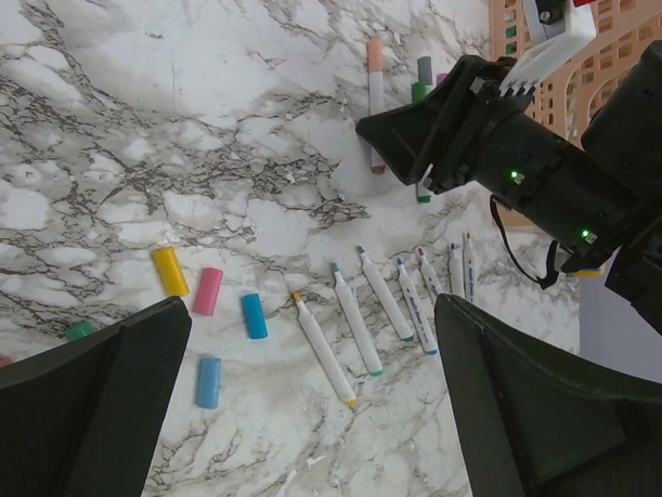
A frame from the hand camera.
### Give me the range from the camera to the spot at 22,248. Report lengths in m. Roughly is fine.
0.21

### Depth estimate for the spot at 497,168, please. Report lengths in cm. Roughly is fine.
29

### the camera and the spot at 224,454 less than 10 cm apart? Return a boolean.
False

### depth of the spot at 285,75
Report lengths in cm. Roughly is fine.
33

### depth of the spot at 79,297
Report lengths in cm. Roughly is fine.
23

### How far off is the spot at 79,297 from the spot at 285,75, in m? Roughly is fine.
0.21

